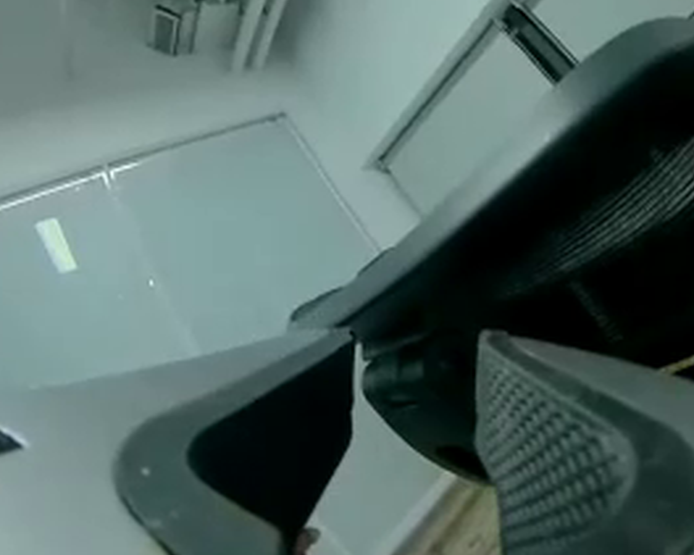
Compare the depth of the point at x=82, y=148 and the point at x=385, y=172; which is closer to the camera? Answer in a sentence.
Of the point at x=385, y=172 and the point at x=82, y=148, the one nearer the lens is the point at x=82, y=148.
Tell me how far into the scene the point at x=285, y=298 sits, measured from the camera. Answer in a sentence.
The estimated depth of the point at x=285, y=298 from the camera is 2.12 metres.
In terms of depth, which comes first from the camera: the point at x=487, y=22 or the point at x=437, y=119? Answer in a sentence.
For the point at x=487, y=22 versus the point at x=437, y=119, closer to the camera is the point at x=487, y=22.
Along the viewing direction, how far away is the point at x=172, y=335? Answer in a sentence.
The point at x=172, y=335 has a depth from the camera of 1.87 metres.
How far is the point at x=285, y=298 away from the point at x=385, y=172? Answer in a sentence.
The vector from the point at x=285, y=298 to the point at x=385, y=172 has a length of 1.07 metres.
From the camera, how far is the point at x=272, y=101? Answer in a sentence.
From the look of it, the point at x=272, y=101 is 2.44 metres from the camera.
